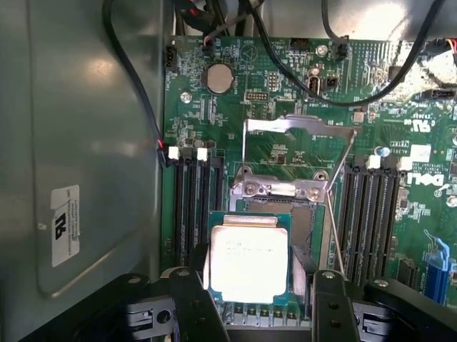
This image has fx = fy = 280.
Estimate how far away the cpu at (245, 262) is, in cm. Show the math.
Real span ≈ 4.3 cm
Opposite edges: (244, 303), (248, 215)
Apparent span = √((248 − 244)² + (303 − 215)²) = 88 px
Distance = focal length × real span ÷ apparent span = 280 × 4.3 ÷ 88 = 13.7 cm
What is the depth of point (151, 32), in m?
0.18
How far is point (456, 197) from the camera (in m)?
0.20
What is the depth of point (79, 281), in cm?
12.4
